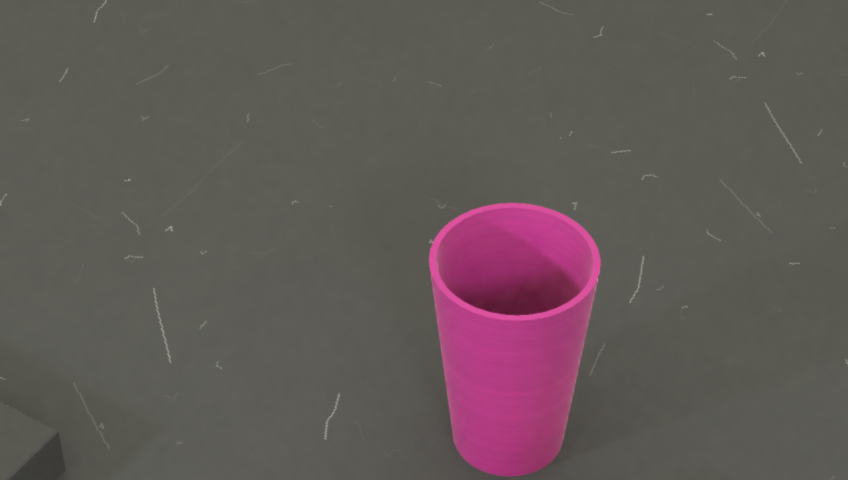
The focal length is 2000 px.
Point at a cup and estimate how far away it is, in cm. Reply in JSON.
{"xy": [512, 354], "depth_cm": 82.6}
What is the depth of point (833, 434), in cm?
90.9
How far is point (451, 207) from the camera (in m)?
1.02
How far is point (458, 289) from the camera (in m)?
0.87
